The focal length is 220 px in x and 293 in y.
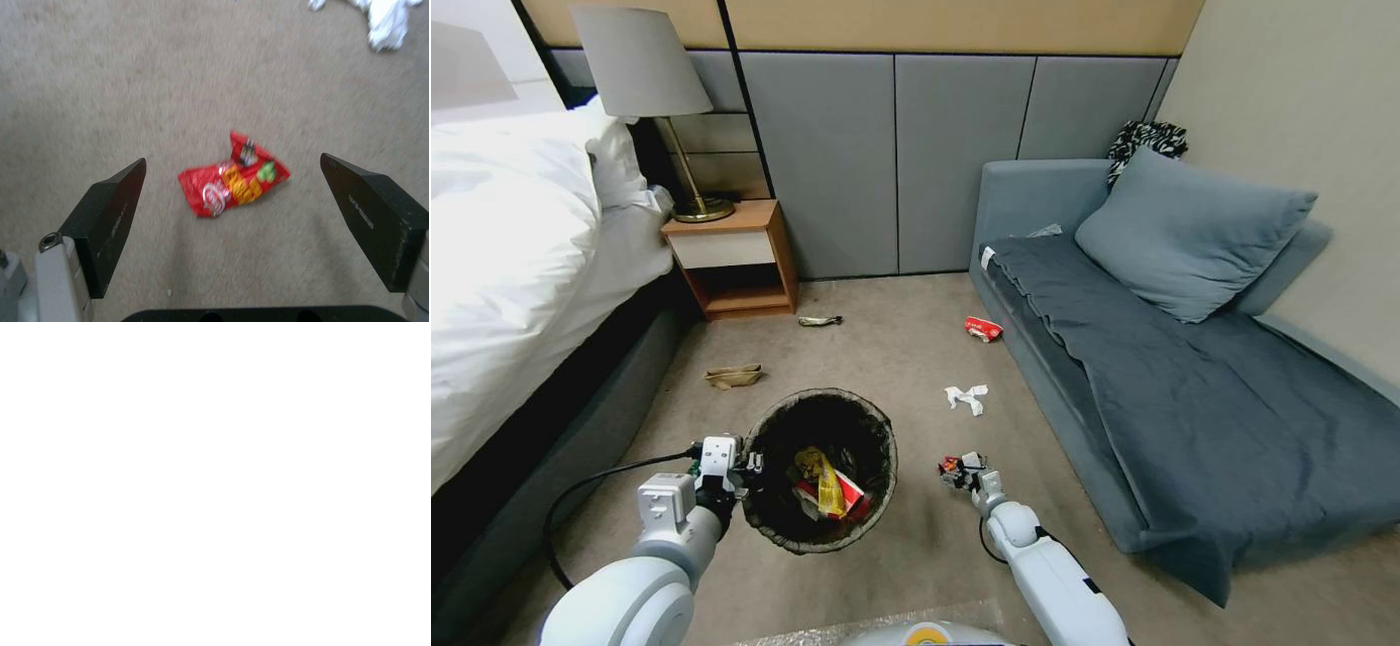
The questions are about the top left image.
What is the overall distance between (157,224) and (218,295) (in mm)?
57

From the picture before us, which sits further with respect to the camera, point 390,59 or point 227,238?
point 390,59

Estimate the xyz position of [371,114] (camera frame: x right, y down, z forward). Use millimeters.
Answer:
(153, -34, 213)

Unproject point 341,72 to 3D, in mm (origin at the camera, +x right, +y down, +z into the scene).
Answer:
(136, -71, 236)

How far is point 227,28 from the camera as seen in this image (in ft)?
0.848

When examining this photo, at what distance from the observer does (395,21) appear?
0.241 meters

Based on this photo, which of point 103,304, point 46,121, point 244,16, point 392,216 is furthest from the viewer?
point 244,16

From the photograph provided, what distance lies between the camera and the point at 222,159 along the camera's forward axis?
18.8 centimetres

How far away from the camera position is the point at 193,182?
0.164 m

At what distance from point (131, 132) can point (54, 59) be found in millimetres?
115

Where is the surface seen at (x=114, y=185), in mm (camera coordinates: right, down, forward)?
(-43, 8, 96)

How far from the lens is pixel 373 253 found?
9.0 centimetres

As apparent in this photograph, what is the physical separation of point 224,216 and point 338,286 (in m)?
0.086

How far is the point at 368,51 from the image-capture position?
0.252 metres

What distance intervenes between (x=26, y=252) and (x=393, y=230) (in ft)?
0.690

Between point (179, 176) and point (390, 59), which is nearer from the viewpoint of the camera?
point (179, 176)

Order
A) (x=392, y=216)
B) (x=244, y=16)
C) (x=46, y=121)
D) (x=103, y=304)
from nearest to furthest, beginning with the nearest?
(x=392, y=216)
(x=103, y=304)
(x=46, y=121)
(x=244, y=16)

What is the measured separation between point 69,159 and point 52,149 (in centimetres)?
1.8

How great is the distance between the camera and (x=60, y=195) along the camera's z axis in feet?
0.559

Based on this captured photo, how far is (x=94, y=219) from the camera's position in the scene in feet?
0.265

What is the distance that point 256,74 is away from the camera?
230mm

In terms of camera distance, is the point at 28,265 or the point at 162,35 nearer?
the point at 28,265

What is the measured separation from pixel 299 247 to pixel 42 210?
19.1cm
